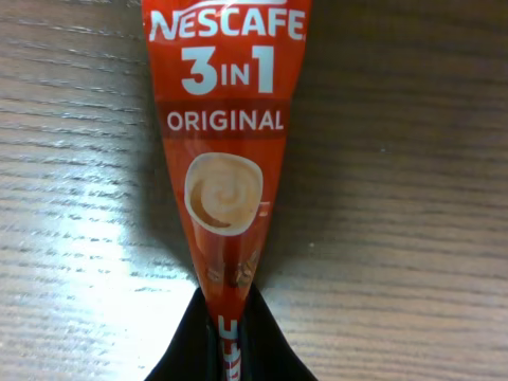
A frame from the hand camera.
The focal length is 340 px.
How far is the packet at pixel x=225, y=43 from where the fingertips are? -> About 69 millimetres
